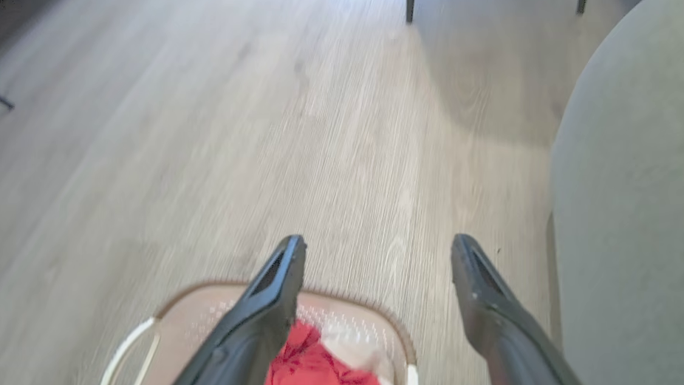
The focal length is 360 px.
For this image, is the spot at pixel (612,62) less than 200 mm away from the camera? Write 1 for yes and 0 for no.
0
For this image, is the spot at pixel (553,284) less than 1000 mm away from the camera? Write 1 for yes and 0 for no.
1
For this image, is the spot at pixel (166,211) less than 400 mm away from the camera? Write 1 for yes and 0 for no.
0
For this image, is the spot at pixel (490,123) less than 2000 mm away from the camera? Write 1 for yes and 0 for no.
1
